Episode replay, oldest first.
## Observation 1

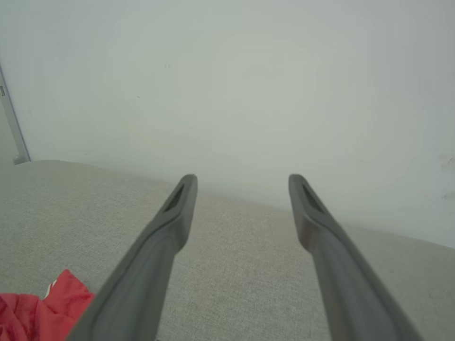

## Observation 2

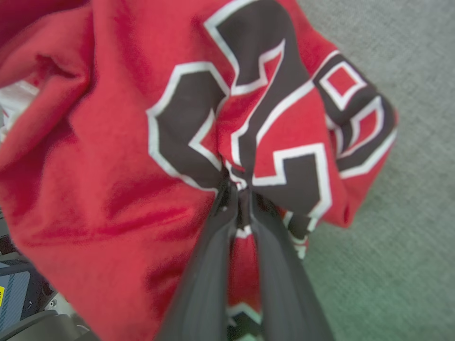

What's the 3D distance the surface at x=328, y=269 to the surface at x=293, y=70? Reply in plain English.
Looks like 2.9 inches.
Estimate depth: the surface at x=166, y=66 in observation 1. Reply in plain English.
It's about 25.1 inches away.
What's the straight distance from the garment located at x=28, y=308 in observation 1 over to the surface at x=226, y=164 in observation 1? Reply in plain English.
About 20.4 inches, straight-line.
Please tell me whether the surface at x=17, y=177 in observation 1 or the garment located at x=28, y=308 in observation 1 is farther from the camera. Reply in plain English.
The surface at x=17, y=177 in observation 1 is further away.
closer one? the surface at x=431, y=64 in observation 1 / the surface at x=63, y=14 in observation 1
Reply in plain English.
I'd say the surface at x=431, y=64 in observation 1.
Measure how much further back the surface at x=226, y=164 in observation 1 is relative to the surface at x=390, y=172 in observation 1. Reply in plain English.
Roughly 5.9 inches farther from the camera.
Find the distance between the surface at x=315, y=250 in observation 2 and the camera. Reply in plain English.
Its depth is about 3.5 inches.
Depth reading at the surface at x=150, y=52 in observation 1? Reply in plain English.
Close to 25.2 inches.
